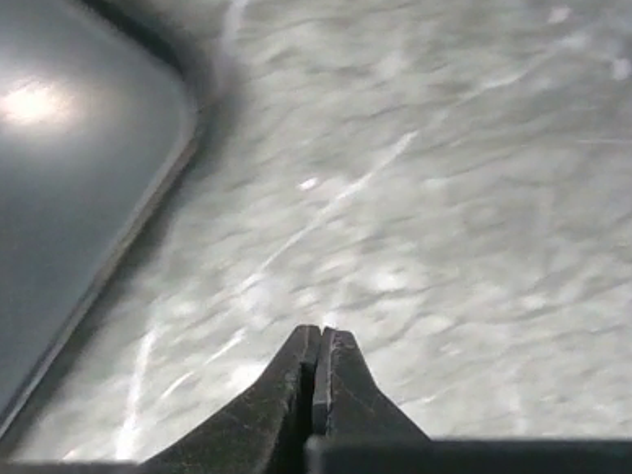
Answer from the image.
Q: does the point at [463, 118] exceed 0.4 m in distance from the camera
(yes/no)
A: No
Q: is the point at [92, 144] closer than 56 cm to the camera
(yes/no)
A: Yes
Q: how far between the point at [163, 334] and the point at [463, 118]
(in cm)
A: About 15.2 cm
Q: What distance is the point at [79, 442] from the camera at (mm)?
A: About 306 mm
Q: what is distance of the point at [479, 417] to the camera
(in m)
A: About 0.274 m
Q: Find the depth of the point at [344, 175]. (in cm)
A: About 28.7 cm
